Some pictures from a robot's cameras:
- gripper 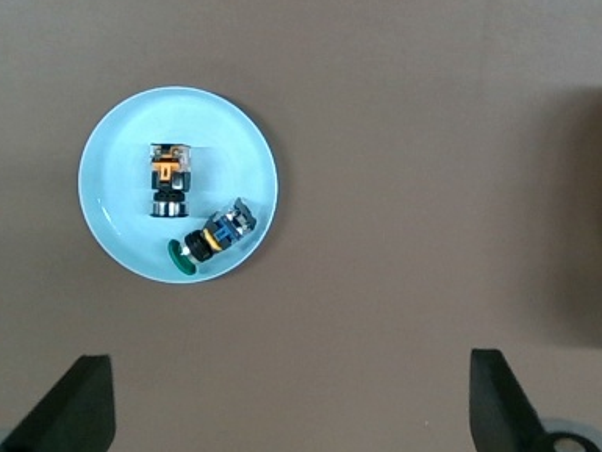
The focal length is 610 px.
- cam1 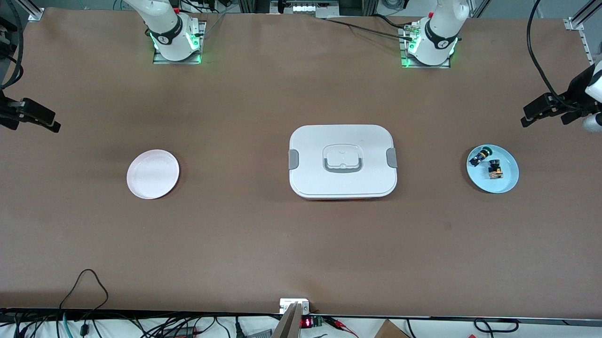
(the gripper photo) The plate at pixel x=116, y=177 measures 188 millimetres across.
